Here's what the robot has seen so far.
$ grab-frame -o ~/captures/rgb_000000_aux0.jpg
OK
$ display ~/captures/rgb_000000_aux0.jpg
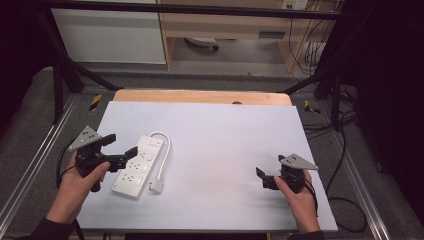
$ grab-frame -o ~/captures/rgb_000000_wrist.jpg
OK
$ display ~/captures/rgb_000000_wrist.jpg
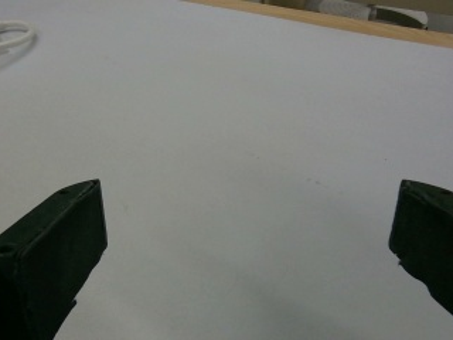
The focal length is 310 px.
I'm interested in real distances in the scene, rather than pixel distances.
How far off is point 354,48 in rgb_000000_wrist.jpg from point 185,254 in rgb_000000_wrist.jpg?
27.1 centimeters

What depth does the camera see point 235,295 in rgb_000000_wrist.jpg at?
14.4 centimeters

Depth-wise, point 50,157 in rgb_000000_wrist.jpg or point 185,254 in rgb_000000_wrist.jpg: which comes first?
Point 185,254 in rgb_000000_wrist.jpg

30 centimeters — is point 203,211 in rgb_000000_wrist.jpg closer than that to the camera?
Yep

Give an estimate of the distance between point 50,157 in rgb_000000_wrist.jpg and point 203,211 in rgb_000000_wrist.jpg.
11.8 centimeters

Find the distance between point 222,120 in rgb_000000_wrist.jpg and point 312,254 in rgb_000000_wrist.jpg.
12.0 centimeters

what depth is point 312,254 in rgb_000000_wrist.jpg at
15.8 centimeters

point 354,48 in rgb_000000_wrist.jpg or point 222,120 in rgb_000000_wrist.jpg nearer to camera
Point 222,120 in rgb_000000_wrist.jpg

